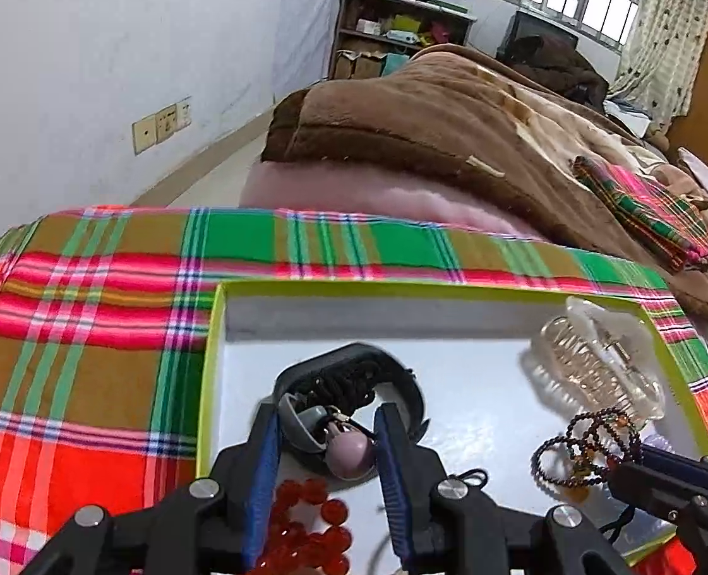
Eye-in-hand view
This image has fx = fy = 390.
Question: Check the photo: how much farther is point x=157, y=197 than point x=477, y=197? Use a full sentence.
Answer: The front-to-back separation from point x=477, y=197 back to point x=157, y=197 is 65.7 cm.

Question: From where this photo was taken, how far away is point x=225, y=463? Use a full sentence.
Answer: By my estimate, point x=225, y=463 is 8.4 cm from the camera.

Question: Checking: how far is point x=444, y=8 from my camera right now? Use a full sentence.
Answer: The z-distance from the camera to point x=444, y=8 is 158.8 cm.

